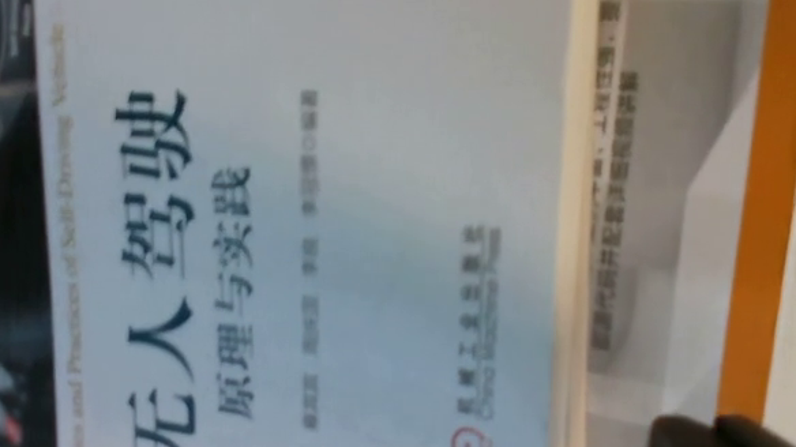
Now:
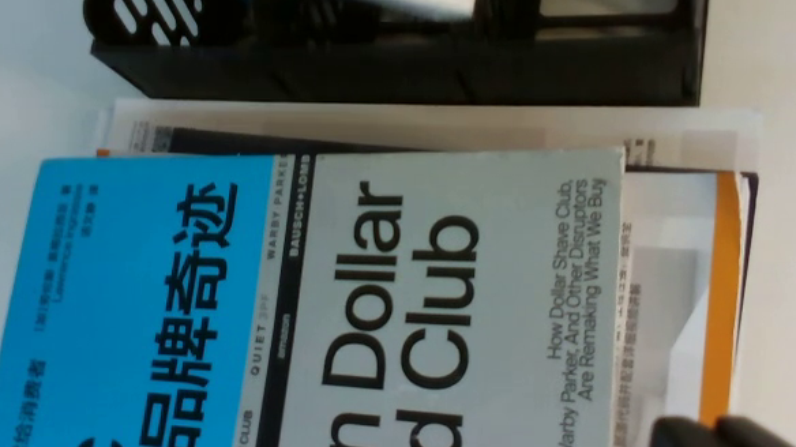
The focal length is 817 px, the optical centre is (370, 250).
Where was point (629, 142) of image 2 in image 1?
out of view
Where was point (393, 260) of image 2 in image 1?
hidden
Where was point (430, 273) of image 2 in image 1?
hidden
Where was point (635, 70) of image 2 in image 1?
out of view
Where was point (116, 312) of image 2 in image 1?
out of view
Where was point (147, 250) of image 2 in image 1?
out of view
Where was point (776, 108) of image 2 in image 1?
out of view
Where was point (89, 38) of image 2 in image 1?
out of view
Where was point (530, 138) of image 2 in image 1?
out of view
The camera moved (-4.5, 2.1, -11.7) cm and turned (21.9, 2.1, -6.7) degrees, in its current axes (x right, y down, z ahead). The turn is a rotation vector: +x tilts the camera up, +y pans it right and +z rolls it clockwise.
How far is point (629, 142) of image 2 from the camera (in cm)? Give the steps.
In image 1: out of view, so can't triangulate
Estimated depth ≈ 31.5 cm
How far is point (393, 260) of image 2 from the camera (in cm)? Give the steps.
In image 1: hidden, so can't triangulate
Estimated depth ≈ 27.8 cm
